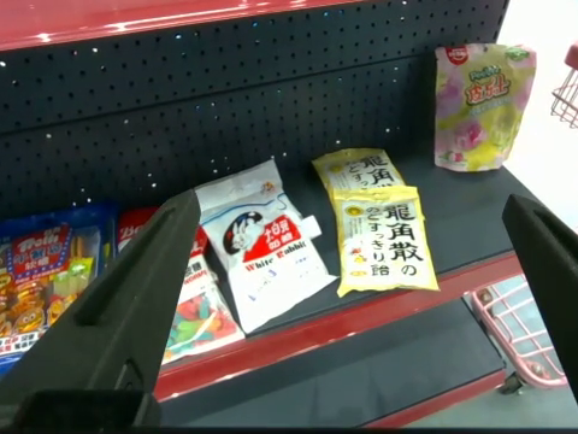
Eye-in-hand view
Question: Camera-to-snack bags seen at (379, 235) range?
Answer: roughly 54.9 centimeters

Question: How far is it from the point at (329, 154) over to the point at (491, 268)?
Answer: roughly 32.2 centimeters

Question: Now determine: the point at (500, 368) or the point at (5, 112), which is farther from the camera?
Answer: the point at (500, 368)

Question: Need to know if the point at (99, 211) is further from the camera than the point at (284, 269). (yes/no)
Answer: yes

